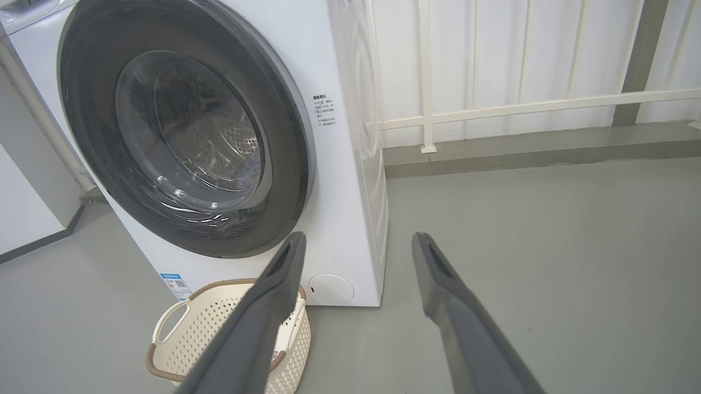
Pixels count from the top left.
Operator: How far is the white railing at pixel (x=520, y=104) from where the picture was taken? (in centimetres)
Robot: 101.3 cm
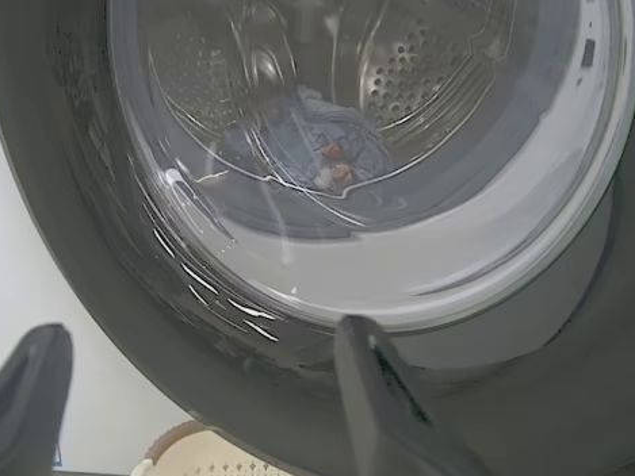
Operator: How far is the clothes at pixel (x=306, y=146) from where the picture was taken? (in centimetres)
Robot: 48.3 cm
